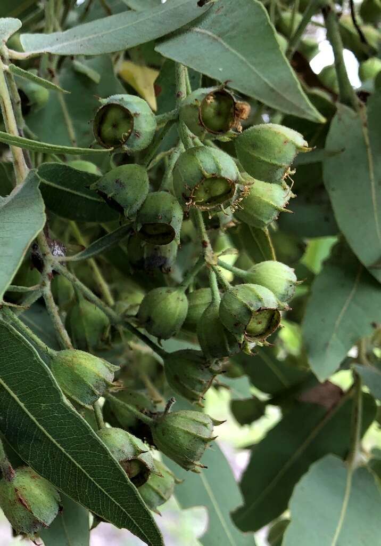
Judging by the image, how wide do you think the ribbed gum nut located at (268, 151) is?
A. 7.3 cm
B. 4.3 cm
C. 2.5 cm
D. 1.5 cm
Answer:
D.
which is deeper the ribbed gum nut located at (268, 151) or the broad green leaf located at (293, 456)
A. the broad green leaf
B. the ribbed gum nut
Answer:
A.
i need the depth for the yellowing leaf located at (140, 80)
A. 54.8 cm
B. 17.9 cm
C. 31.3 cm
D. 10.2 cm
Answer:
C.
